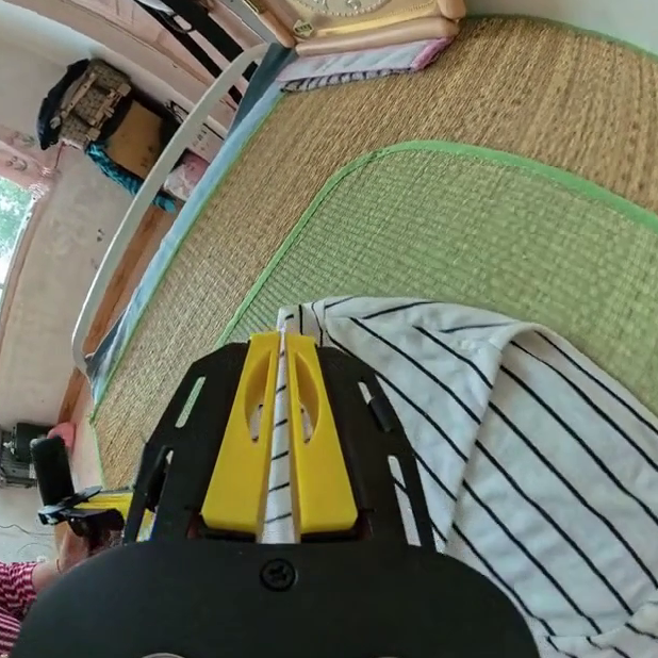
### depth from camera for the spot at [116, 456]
368 millimeters.

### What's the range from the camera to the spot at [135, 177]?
1372 millimeters.

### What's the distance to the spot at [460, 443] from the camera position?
161 millimeters.

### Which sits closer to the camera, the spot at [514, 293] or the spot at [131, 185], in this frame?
The spot at [514, 293].

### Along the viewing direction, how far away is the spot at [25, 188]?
1192 millimeters.

